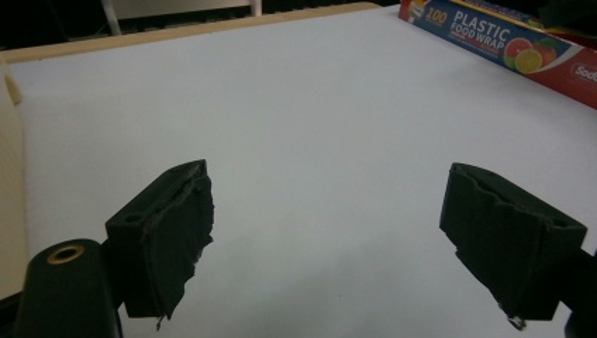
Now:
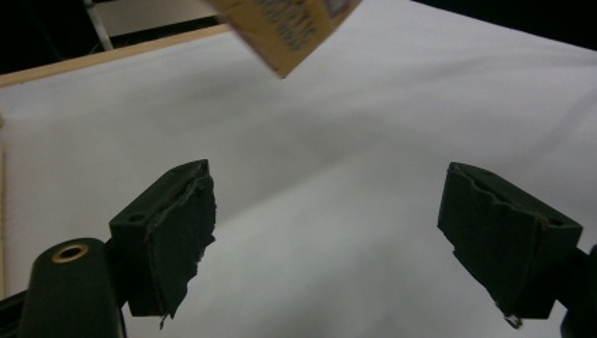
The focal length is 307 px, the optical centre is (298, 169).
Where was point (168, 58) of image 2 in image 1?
[189, 47]
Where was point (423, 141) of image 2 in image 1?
[449, 154]
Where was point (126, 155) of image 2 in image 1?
[148, 144]
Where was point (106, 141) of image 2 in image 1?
[127, 128]
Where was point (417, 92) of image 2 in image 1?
[441, 103]
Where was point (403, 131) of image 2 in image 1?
[429, 142]
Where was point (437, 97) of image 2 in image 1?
[461, 111]
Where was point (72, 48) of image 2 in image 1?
[78, 27]
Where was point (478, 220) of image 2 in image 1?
on the gripper
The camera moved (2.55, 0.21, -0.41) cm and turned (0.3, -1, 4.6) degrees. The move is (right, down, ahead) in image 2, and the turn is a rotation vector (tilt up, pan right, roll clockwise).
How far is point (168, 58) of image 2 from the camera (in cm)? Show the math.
In image 1: (189, 47)
Lens distortion: small
Without the rotation = (189, 47) rotated by (-0.3, 1, -4.6) degrees = (186, 58)
Shift in x = 186 - 168 = 18 px
Pixels from centre = 186 - 298 = -112 px
Depth = (focal length * move right - pixels from centre * move ahead) / shift = (307 * 2.55 - (-112) * (-0.41)) / 18 = (782.85 - 45.92) / 18 = 736.93 / 18 = 40.9 cm
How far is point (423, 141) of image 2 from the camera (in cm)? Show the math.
In image 1: (449, 154)
Lens distortion: small
Without the rotation = (449, 154) rotated by (-0.3, 1, -4.6) degrees = (454, 143)
Shift in x = 454 - 423 = 31 px
Pixels from centre = 454 - 298 = 156 px
Depth = (focal length * move right - pixels from centre * move ahead) / shift = (307 * 2.55 - 156 * (-0.41)) / 31 = (782.85 - (-63.96)) / 31 = 846.81 / 31 = 27.3 cm
